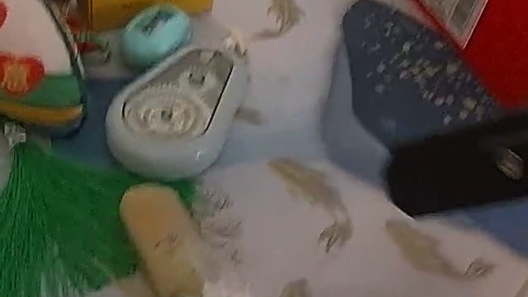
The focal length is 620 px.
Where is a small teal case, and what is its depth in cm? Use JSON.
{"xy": [154, 35], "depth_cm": 29.4}
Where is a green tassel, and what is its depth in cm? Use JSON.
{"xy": [7, 55], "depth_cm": 23.8}
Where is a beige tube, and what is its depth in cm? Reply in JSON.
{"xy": [162, 240], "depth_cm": 22.6}
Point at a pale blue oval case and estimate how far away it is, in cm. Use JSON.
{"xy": [179, 112], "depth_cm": 27.2}
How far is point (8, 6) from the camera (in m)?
0.236
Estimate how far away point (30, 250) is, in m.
0.231
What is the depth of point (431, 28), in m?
0.368
